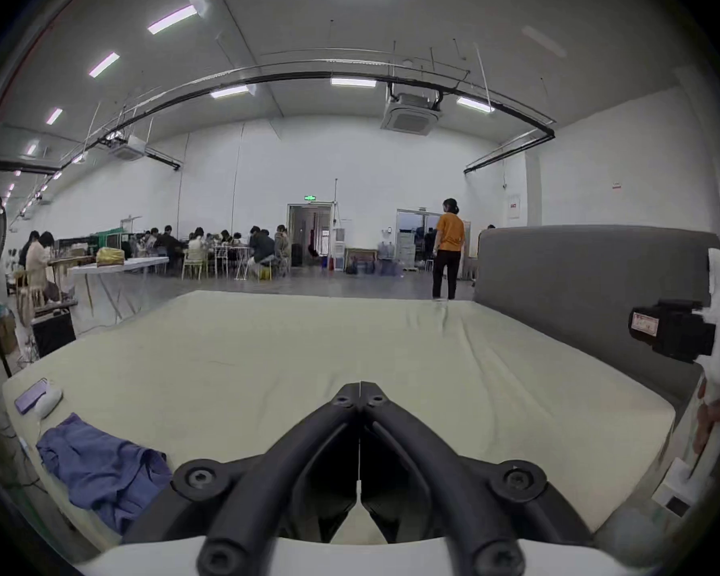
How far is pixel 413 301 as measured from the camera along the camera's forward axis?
140.7cm

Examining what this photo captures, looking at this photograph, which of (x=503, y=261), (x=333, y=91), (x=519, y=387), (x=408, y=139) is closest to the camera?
(x=519, y=387)

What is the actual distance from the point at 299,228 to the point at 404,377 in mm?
7367

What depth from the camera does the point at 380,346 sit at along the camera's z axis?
0.752 meters

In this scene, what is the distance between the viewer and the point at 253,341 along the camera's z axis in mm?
717

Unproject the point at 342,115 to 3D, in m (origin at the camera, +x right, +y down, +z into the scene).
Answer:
(-0.570, -5.737, 6.220)

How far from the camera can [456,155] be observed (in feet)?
22.139

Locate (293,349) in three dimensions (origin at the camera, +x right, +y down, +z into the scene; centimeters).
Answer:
(-20.8, 19.4, 68.8)

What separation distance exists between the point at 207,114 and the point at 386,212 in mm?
7043

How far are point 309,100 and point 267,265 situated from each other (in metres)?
5.202

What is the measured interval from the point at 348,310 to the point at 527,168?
27.286 feet

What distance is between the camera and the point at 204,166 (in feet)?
19.865

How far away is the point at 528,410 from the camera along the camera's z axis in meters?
0.381

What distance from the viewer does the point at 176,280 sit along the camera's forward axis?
404.9 centimetres

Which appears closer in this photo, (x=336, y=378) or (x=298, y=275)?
(x=336, y=378)

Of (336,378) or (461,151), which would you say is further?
(461,151)

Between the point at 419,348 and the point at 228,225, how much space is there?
770.7 centimetres

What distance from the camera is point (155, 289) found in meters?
3.116

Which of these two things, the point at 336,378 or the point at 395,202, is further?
the point at 395,202

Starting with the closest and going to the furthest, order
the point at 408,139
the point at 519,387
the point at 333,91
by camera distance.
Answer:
the point at 519,387 < the point at 333,91 < the point at 408,139

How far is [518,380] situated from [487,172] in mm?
8915

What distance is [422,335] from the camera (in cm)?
85.9

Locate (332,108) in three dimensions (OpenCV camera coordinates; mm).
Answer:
(-850, -5691, 5800)
